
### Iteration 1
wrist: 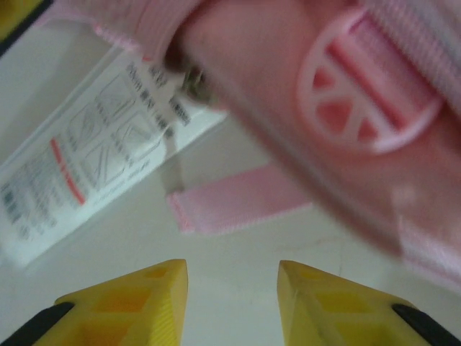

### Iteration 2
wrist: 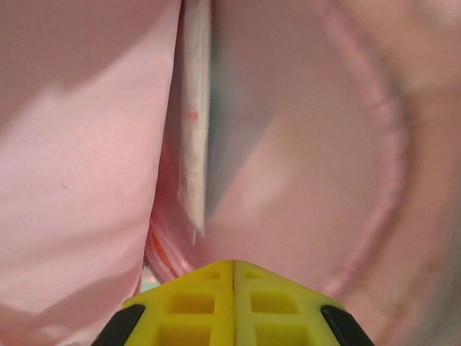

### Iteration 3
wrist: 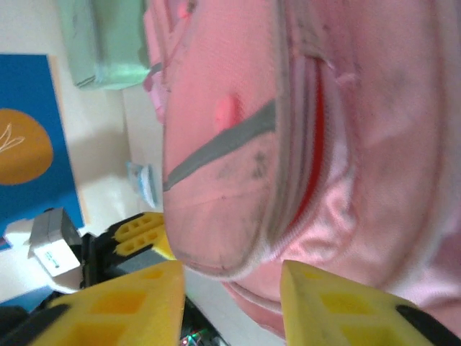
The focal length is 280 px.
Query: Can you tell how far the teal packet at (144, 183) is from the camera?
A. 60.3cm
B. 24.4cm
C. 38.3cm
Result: A
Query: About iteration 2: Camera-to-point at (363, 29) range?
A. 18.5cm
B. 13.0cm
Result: B
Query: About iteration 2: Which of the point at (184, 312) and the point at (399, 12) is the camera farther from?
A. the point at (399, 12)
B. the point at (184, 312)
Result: A
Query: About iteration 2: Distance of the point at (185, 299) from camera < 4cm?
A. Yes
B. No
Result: B
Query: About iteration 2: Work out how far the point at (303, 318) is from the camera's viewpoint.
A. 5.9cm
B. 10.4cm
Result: A
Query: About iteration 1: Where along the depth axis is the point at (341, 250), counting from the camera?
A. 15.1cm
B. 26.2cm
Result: A
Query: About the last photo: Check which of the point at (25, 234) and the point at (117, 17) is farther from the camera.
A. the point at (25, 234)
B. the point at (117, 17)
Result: B
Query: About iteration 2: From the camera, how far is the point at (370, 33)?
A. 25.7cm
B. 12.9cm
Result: B
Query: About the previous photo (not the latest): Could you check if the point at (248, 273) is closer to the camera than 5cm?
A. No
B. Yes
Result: A
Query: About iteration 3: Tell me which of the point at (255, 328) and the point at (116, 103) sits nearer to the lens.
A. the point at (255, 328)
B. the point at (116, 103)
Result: A
